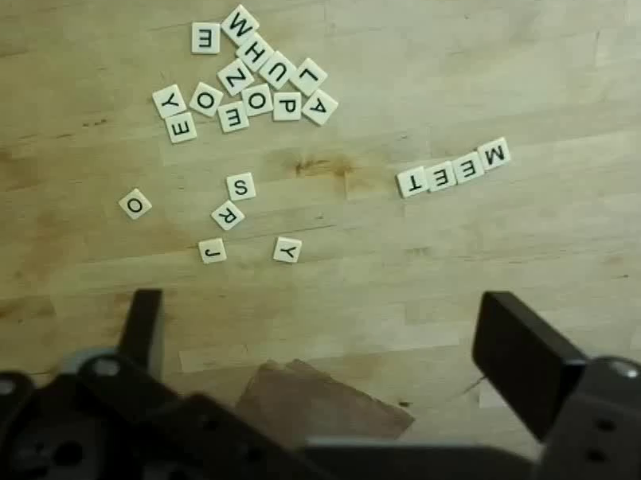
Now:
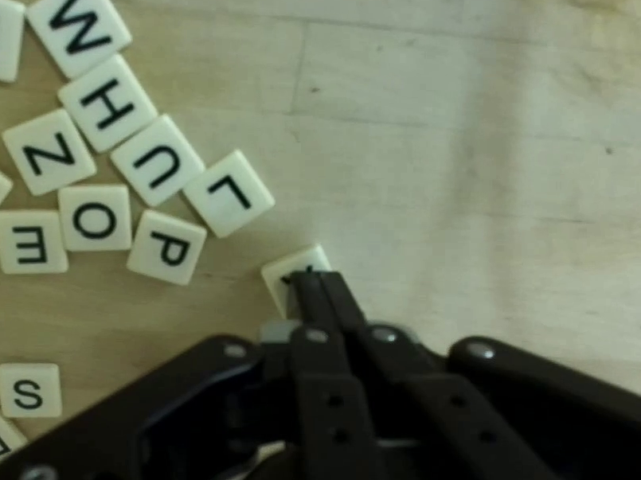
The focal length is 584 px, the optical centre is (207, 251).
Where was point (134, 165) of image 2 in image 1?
[268, 73]
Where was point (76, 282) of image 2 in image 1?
[253, 131]
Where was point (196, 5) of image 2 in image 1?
[280, 6]
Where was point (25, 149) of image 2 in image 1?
[226, 77]
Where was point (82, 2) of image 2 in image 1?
[240, 16]
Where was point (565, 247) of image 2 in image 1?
[462, 65]
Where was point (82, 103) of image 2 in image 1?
[245, 54]
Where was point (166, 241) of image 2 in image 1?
[286, 102]
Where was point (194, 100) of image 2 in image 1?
[286, 42]
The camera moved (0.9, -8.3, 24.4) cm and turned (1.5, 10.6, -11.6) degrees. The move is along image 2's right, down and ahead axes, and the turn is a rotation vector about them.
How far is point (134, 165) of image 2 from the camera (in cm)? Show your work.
Same point in image 1: (268, 73)
Lens distortion: small
Corrected for the turn = (268, 73) rotated by (-1.5, -10.6, 11.6) degrees = (193, 96)
Parallax in y = 96 - 165 = -69 px
Pixels from centre = 96 - 251 = -155 px
Depth = (focal length · move down - pixels from centre · move ahead) / parallax = (584 · (-8.3) - (-155) · 24.4) / (-69) = (-4847.2 - (-3782)) / (-69) = -1065.2 / (-69) = 15.4 cm
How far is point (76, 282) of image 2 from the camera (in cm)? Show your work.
Same point in image 1: (253, 131)
Lens distortion: small
Corrected for the turn = (253, 131) rotated by (-1.5, -10.6, 11.6) degrees = (167, 148)
Parallax in y = 148 - 282 = -134 px
Pixels from centre = 148 - 251 = -103 px
Depth = (focal length · move down - pixels from centre · move ahead) / parallax = (584 · (-8.3) - (-103) · 24.4) / (-134) = (-4847.2 - (-2513.2)) / (-134) = -2334 / (-134) = 17.4 cm
